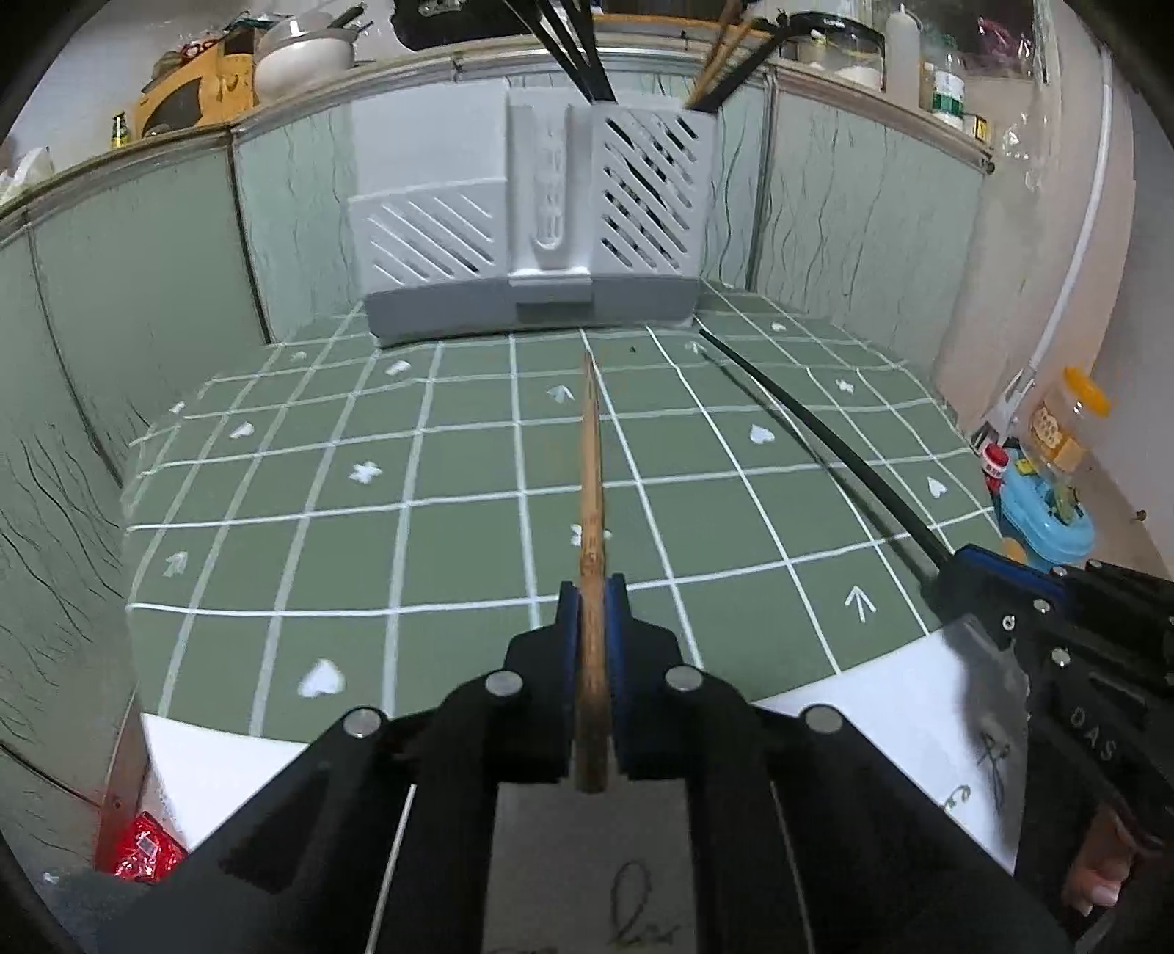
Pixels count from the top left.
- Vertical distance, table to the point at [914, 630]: 0 cm.
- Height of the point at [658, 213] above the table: 8 cm.
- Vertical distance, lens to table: 13 cm.
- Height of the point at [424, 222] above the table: 8 cm.
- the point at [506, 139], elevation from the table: 13 cm.
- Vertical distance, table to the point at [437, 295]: 3 cm.
